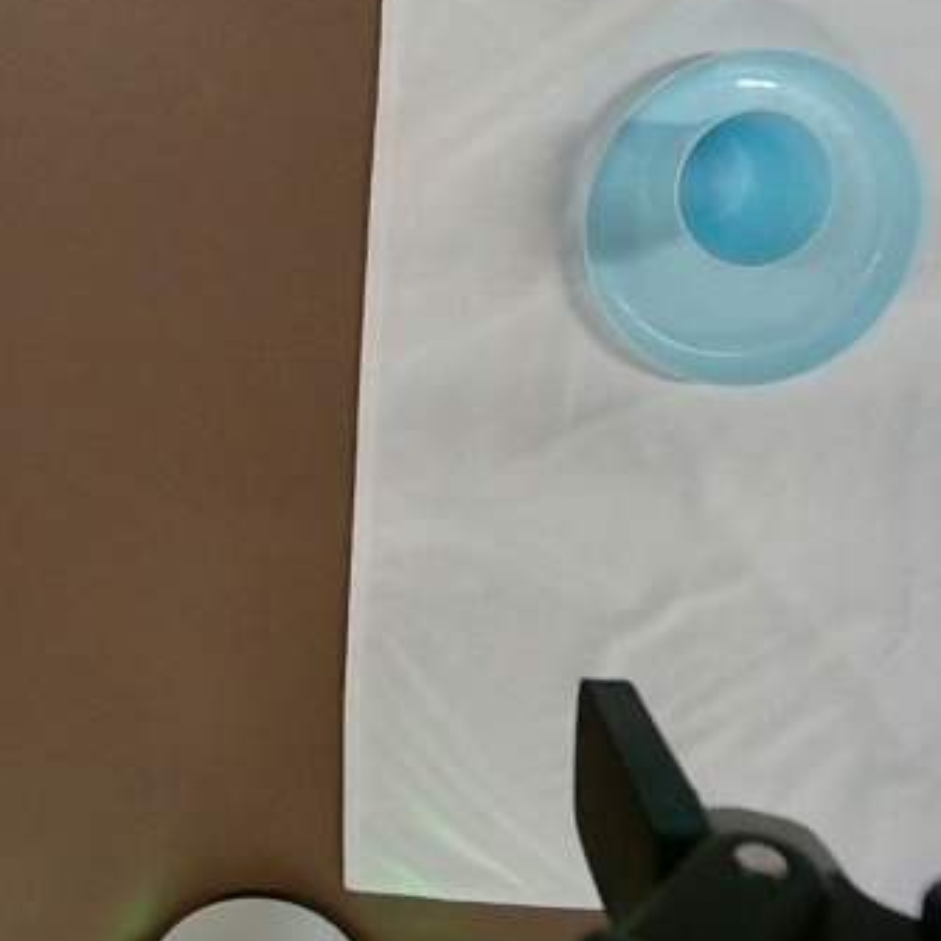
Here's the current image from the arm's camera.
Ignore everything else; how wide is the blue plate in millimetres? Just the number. 189
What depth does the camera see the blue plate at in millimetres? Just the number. 604
